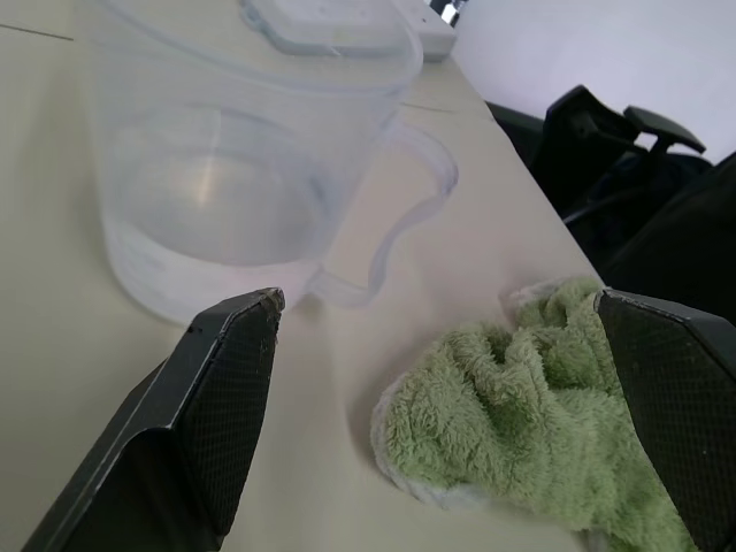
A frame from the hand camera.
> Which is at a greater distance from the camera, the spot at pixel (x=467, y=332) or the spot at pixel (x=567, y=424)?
the spot at pixel (x=467, y=332)
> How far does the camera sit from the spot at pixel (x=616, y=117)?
75.8 cm
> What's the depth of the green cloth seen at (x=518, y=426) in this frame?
14.8 cm
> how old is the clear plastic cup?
The photo doesn't show how old the cup is.
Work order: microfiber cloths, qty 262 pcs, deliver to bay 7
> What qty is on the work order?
262 pcs
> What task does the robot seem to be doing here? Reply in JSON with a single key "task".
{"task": "reaching to grasp the green cloth on the table"}
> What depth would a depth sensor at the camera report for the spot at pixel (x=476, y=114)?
38.8 cm
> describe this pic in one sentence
A black two-jaw gripper is over a pale tabletop with a clear plastic cup with a handle and a crumpled green cloth on it, and some black items are off to the side.
